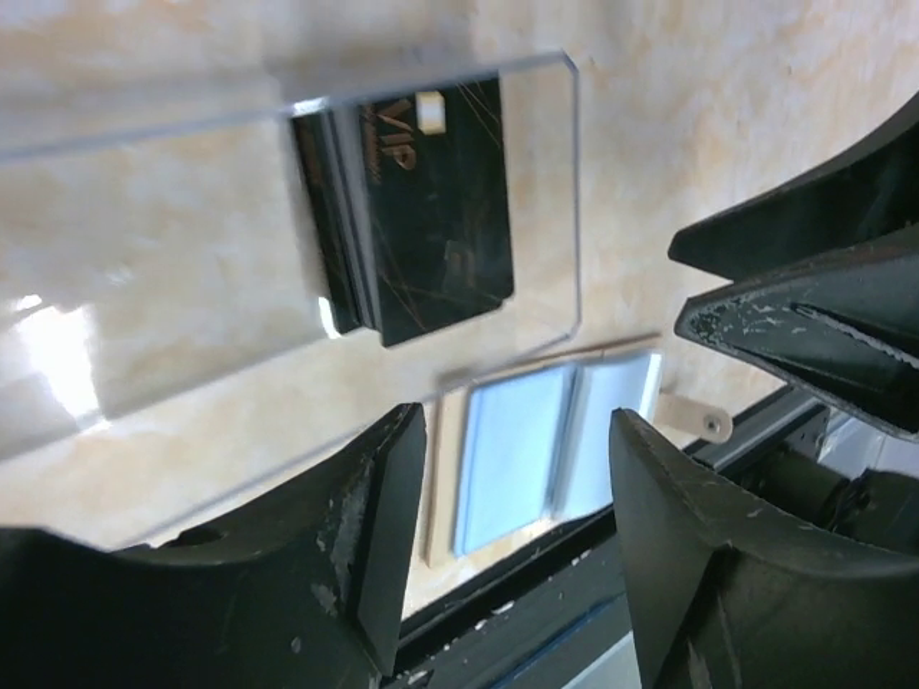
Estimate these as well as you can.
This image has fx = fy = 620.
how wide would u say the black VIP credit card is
~6.6cm
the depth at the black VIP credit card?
~19.3cm
